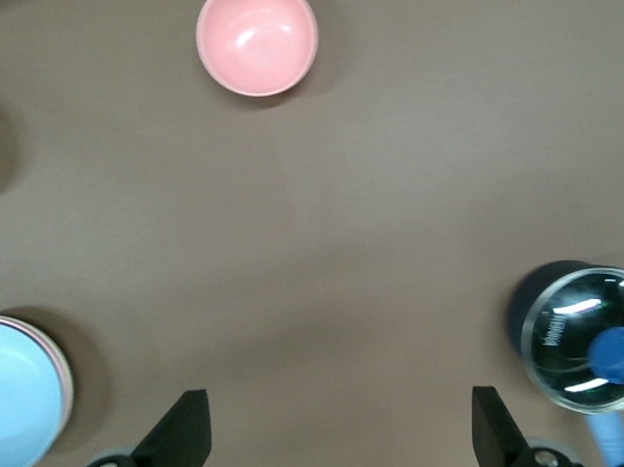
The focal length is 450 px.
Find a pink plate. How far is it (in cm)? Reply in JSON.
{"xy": [257, 25], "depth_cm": 54.6}
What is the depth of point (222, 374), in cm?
60.3
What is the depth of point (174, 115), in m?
0.571
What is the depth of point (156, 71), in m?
0.566
